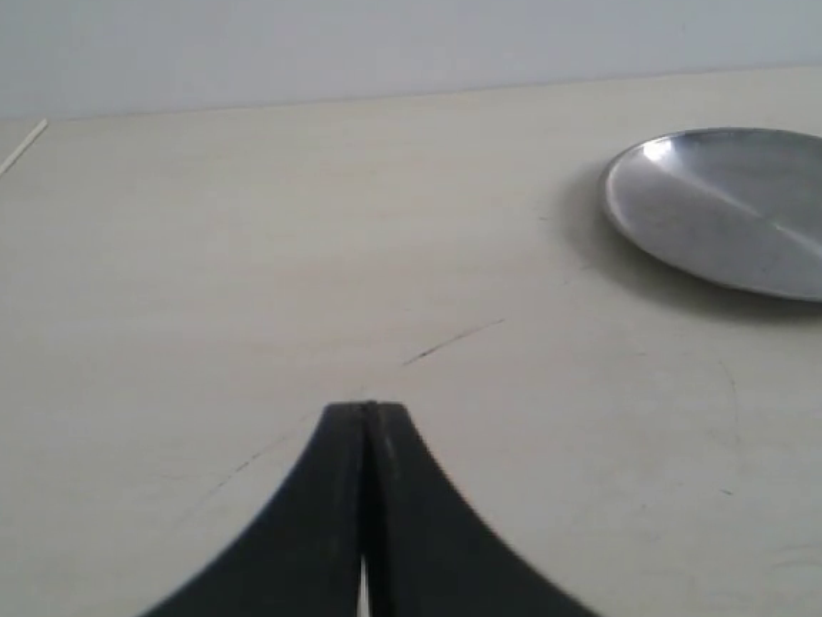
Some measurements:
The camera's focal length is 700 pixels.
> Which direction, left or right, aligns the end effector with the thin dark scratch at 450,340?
right
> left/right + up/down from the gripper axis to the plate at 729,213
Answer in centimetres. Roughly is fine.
right: 23; down: 6
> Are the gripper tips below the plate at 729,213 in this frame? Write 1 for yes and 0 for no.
1
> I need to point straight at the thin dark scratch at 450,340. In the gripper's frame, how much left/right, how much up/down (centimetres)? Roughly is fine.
right: 5; down: 10
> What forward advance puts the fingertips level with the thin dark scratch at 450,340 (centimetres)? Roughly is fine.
25
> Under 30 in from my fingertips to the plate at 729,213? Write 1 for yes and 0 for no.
1
